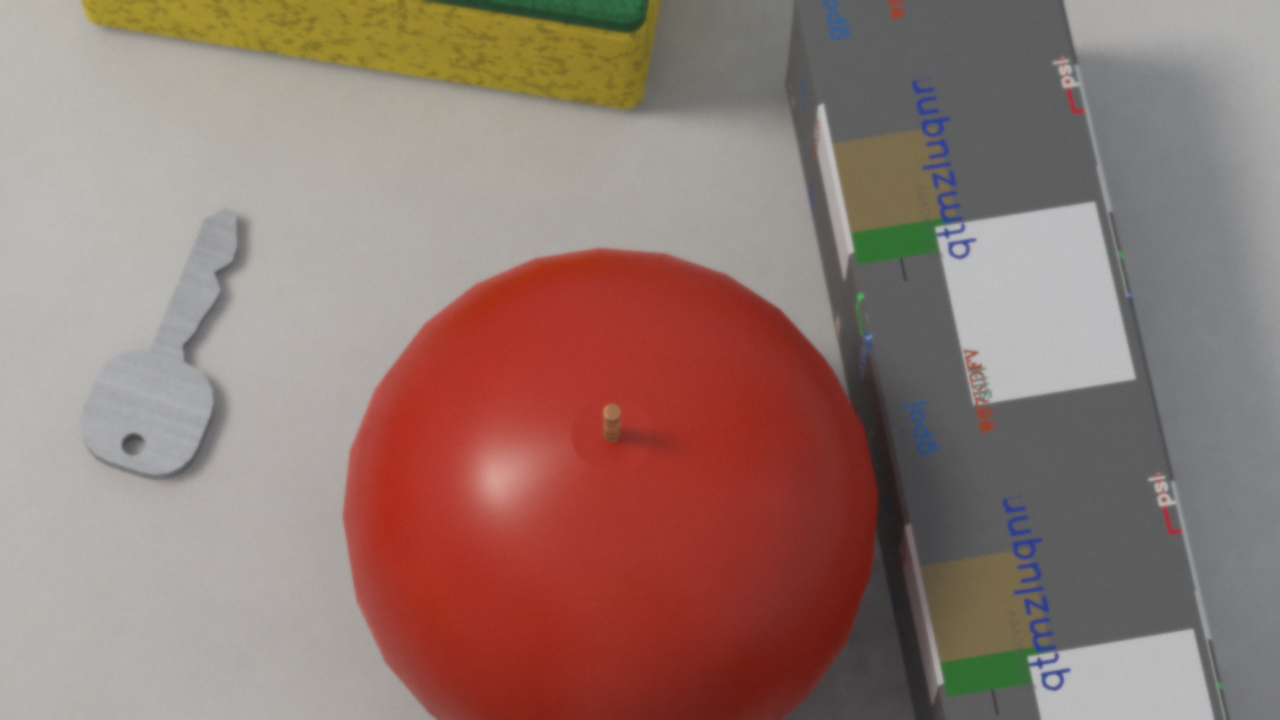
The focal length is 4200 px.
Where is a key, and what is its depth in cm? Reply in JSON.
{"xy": [161, 374], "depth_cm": 70.4}
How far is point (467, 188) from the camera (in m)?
0.720
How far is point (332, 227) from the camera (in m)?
0.717
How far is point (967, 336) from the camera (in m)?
0.671
